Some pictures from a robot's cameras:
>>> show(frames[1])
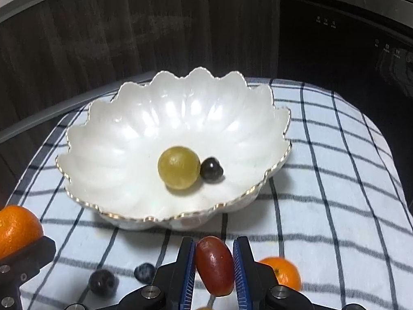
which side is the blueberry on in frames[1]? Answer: left
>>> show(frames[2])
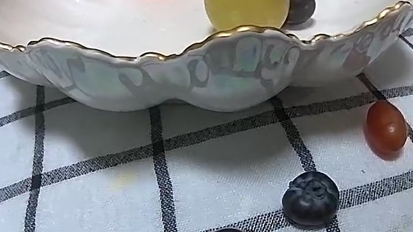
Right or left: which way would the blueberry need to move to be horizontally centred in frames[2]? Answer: left
